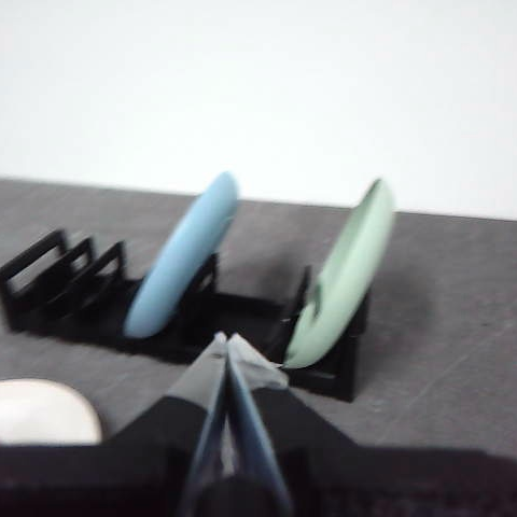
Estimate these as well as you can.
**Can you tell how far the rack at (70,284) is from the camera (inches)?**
Approximately 20.3 inches.

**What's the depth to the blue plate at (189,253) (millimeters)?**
419 millimeters, roughly.

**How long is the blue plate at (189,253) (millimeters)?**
Maybe 185 millimeters.

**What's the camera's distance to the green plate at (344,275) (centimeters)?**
Looks like 38.2 centimeters.

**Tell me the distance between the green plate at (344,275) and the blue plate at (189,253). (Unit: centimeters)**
Looks like 13.2 centimeters.

